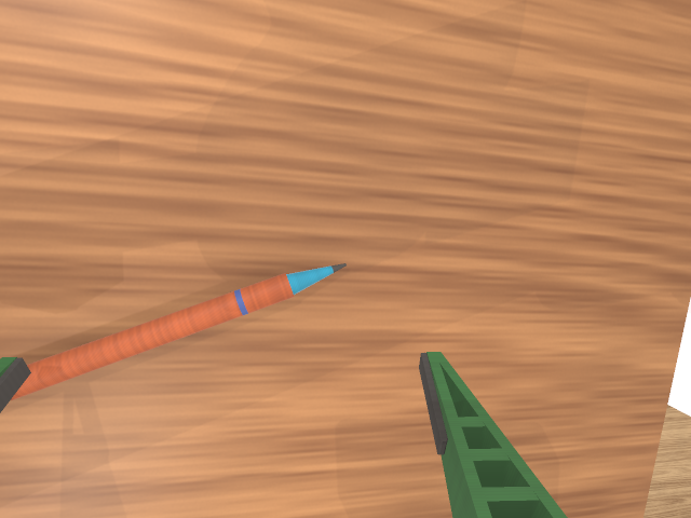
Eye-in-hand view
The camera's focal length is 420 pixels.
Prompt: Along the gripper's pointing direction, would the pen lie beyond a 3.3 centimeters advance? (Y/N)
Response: N

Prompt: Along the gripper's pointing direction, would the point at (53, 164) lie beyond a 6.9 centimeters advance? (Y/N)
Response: N

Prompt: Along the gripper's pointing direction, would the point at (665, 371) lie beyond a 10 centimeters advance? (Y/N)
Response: N

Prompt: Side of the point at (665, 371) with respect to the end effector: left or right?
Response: right

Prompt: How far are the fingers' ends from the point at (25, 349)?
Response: approximately 6 centimeters

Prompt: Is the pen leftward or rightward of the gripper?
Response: left

